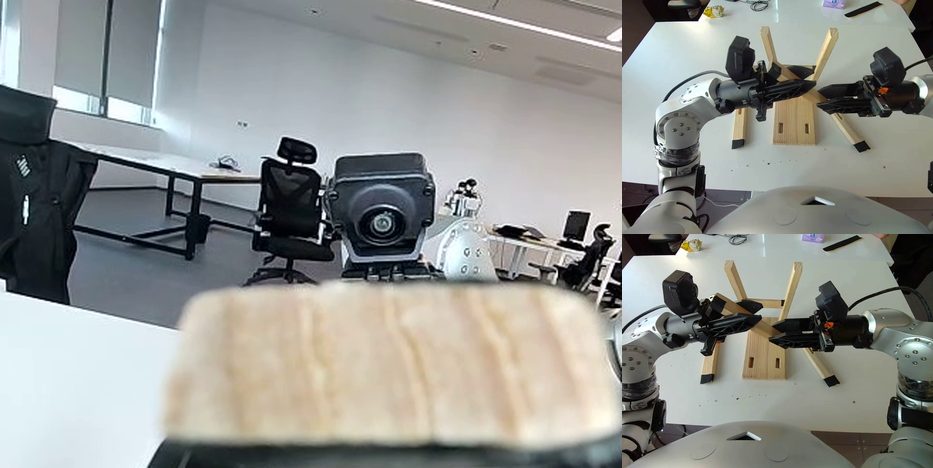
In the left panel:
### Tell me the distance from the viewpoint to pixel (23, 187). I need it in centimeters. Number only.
130.8

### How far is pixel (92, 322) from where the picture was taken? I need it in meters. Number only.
0.695

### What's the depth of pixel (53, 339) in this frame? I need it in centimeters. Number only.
62.9

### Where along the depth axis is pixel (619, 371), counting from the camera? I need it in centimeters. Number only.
30.0

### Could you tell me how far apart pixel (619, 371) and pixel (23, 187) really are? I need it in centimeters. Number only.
143.5

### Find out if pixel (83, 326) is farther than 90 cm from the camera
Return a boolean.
False

